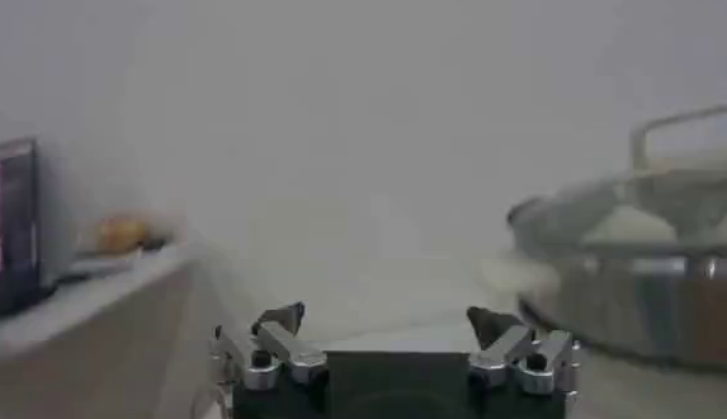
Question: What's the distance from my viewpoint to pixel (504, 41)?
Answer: The depth of pixel (504, 41) is 64.2 centimetres.

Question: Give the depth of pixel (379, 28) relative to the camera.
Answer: Pixel (379, 28) appears at a camera distance of 66.3 centimetres.

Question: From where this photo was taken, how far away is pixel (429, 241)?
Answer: The distance from the camera to pixel (429, 241) is 70.9 centimetres.

